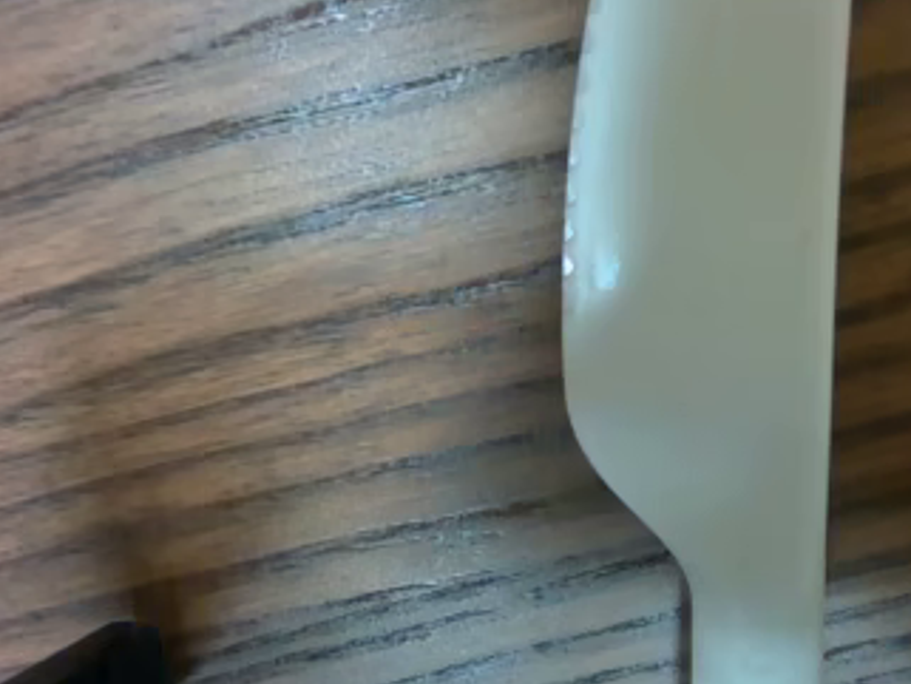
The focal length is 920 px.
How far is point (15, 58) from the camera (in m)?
0.08
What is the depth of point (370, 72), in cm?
7.6
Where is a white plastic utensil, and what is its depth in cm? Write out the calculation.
Pixel: (710, 106)
Opposite edges: (565, 336), (829, 345)
Size in the image = √((829 − 565)² + (345 − 336)²) = 264 px
Real size ≈ 2.3 cm
Depth = focal length × real size / size in the image = 920 × 2.3 / 264 = 8.0 cm
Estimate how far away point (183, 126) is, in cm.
7.8
